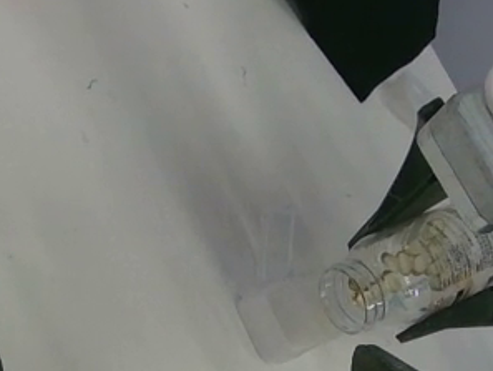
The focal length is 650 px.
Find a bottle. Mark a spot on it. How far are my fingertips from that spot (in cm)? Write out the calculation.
Where the fingertips would meet: at (173, 360), depth ≈ 14.9 cm
Bottle: at (404, 273), depth ≈ 30.9 cm
Forward = object depth - fingertip depth = 30.9 - 14.9 = 16.0 cm
Right of the fingertips ≈ 10.7 cm
Down from the fingertips ≈ -2.1 cm
Straight-line distance = √(forward² + right² + down²) = √(16.0² + 10.7² + (-2.1)²) = 19.4 cm
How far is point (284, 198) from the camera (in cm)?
40.8
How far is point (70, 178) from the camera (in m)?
0.30
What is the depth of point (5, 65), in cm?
30.6
